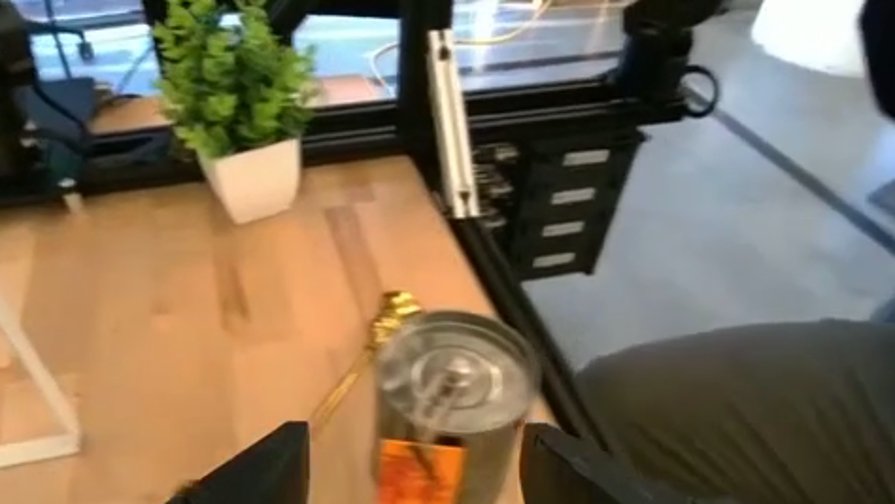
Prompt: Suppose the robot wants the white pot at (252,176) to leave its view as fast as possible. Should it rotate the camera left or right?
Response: right

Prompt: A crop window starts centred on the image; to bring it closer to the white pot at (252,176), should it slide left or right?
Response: left

